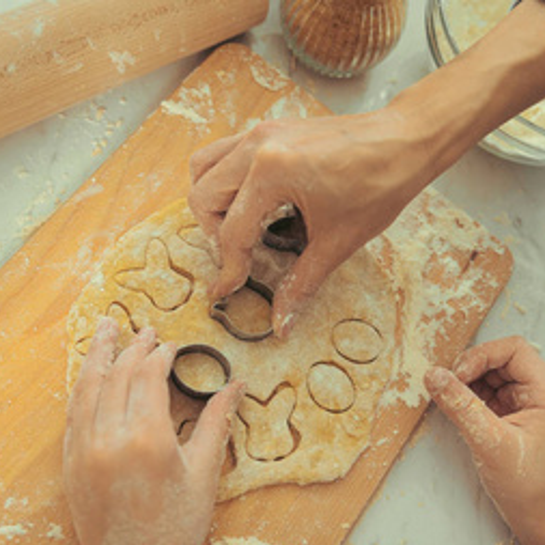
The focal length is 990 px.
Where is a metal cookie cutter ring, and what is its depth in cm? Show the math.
Position in the image: (227, 319)
Endpoints: (225, 328), (270, 289)
Apparent span = sqrt((270 - 225)^2 + (328 - 289)^2) = 60 px
Real span ≈ 4.5 cm
Distance from the camera = focal length * real span / apparent span = 990 * 4.5 / 60 = 74.2 cm
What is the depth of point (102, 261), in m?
0.764
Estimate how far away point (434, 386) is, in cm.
75.3
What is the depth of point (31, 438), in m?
0.720
